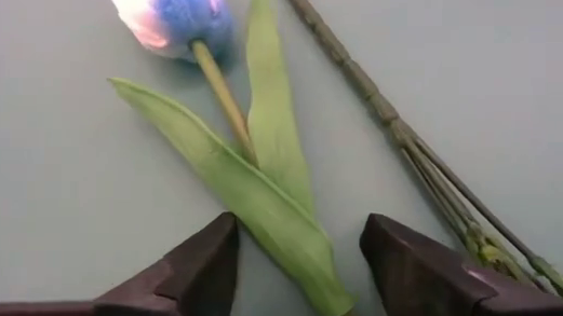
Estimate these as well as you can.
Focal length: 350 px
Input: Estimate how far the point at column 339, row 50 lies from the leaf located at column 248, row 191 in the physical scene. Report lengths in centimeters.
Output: Roughly 5.7 centimeters.
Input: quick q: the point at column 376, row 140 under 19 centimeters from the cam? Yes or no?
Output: yes
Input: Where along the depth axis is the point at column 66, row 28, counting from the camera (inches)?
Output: Roughly 5.0 inches.
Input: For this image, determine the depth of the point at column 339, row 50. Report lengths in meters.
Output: That's 0.119 meters.
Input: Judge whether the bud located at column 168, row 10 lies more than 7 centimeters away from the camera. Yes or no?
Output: yes
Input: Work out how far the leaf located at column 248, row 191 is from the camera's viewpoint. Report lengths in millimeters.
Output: 103 millimeters from the camera.
